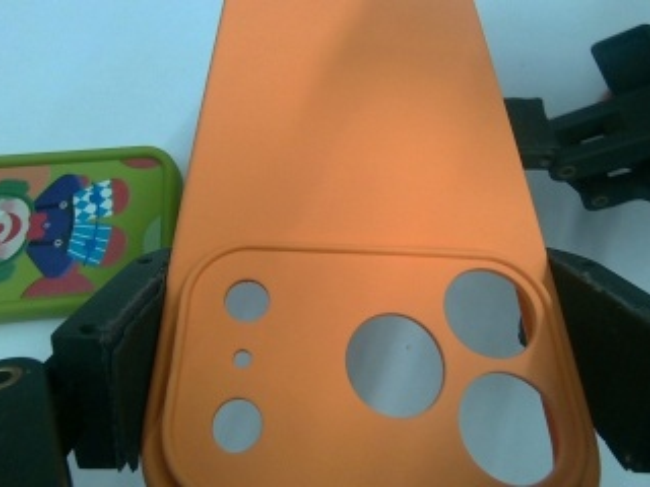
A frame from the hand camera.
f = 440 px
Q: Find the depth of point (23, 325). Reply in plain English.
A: About 17.4 centimeters from the camera.
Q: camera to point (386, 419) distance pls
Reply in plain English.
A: I'd say 7.0 centimeters.
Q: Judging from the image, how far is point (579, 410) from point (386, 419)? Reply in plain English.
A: I get 3.3 centimeters.
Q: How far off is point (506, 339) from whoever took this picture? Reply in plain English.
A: Depth: 18.9 centimeters.
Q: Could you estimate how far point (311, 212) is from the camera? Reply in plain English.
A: 8.3 centimeters or so.
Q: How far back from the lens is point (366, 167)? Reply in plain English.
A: 8.8 centimeters, roughly.
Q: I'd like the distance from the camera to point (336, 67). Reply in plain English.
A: I'd say 9.9 centimeters.
